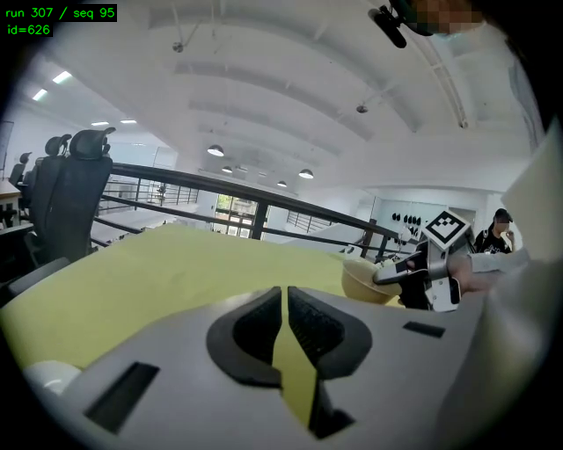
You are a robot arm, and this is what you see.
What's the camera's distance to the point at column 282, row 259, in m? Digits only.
0.49
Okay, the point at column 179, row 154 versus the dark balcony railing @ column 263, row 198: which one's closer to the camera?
dark balcony railing @ column 263, row 198
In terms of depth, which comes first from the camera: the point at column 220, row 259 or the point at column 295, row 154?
point at column 220, row 259
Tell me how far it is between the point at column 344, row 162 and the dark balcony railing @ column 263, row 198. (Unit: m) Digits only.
4.38
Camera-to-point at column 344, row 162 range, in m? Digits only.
3.98
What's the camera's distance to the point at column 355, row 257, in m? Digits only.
0.60
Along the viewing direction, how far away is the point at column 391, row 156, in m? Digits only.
2.44
